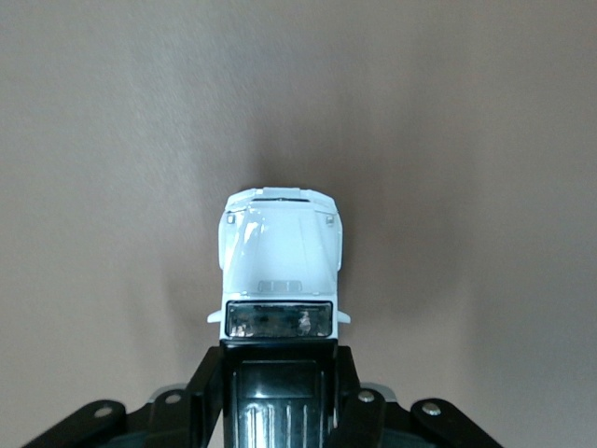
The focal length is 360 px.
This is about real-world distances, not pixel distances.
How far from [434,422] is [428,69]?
0.463 feet

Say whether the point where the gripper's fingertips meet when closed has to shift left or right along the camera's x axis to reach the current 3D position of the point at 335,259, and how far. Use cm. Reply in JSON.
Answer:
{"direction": "right", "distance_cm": 2.4}

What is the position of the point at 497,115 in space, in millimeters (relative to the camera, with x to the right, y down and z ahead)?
(92, -53, 168)

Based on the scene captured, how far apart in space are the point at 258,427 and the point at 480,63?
181 millimetres

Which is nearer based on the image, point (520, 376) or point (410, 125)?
point (410, 125)

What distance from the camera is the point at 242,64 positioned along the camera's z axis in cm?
15.5

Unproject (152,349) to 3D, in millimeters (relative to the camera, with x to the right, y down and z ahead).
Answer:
(-74, 61, 179)

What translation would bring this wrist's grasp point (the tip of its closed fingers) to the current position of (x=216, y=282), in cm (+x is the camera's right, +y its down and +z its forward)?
(-3.1, -3.6, 1.1)

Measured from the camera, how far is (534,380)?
20.2 centimetres

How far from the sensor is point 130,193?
16.3cm

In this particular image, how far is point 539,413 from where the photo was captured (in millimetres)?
207

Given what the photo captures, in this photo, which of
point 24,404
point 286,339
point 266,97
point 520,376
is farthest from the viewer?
point 520,376

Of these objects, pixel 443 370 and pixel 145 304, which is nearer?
pixel 145 304

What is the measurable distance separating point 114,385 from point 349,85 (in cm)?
18.5

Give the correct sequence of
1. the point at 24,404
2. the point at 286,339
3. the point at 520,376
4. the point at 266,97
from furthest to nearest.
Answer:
the point at 520,376 → the point at 24,404 → the point at 266,97 → the point at 286,339

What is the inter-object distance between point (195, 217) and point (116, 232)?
0.037 m

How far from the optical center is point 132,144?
0.519ft

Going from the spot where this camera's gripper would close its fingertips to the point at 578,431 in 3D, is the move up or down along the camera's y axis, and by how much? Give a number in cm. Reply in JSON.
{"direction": "down", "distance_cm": 5.7}

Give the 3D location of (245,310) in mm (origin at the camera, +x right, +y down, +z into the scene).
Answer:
(-21, 32, 139)

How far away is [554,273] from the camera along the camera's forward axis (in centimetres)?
18.8

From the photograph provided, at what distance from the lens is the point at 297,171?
16.7cm

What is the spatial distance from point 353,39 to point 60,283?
0.174 m

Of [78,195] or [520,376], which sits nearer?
[78,195]

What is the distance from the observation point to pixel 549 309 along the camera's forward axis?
0.193 metres

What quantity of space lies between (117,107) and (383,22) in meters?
0.121

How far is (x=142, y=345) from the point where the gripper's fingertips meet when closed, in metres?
0.070

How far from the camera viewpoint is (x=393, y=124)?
0.543 feet
